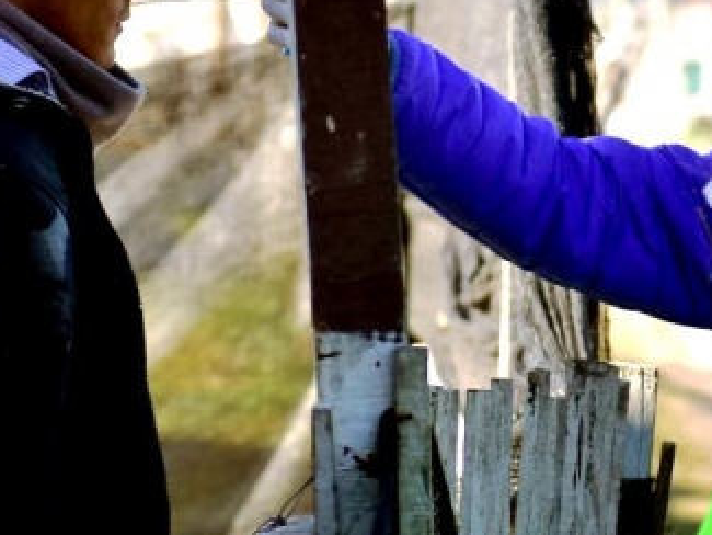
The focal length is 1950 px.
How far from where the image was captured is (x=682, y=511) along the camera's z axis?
8767 mm

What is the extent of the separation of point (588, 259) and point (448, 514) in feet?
2.88

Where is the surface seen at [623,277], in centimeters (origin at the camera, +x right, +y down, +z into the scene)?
(37, 1, 267)

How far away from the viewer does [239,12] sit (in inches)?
405

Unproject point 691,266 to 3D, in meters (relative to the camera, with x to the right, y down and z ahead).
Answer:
(0.47, 0.00, 2.70)

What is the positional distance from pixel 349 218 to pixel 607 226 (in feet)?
3.19

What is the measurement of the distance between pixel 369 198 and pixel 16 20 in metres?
0.63

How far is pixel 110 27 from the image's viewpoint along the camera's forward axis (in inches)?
89.9

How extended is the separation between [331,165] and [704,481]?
334 inches

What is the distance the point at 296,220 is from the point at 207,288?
1.14 ft

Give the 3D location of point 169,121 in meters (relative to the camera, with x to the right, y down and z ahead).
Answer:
(-0.51, -0.40, 5.43)

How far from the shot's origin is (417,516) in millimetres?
1739

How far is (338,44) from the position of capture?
1766mm

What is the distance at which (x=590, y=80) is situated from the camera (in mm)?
3749

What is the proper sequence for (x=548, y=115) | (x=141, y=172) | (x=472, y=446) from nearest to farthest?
(x=472, y=446) → (x=548, y=115) → (x=141, y=172)

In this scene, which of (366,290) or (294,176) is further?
(294,176)

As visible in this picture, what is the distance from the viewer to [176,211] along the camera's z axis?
5.54 meters

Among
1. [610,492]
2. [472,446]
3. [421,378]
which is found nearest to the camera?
[421,378]

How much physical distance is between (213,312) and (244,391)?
0.38 metres

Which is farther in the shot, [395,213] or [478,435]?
[478,435]

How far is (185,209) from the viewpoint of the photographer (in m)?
5.57

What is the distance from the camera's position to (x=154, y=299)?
565cm
